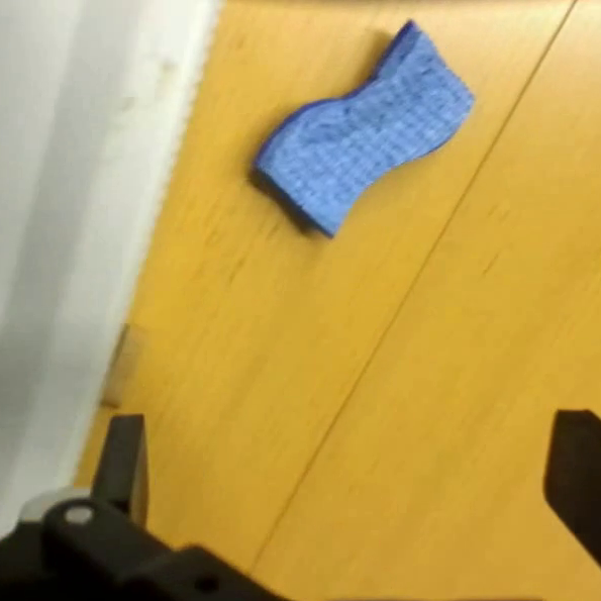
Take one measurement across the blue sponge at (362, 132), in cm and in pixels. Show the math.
True size ≈ 11.3 cm
Edge pixels: (283, 198), (447, 63)
Apparent size = √((447 − 283)² + (198 − 63)²) = 212 px
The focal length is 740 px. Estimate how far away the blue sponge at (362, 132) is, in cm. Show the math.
Distance = focal length × true size / apparent size = 740 × 11.3 / 212 = 39.4 cm
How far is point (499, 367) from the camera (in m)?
0.49
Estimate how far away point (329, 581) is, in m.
0.54
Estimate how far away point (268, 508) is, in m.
0.51
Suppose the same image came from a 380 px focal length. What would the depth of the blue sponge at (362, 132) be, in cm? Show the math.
Distance = focal length × true size / apparent size = 380 × 11.3 / 212 = 20.3 cm
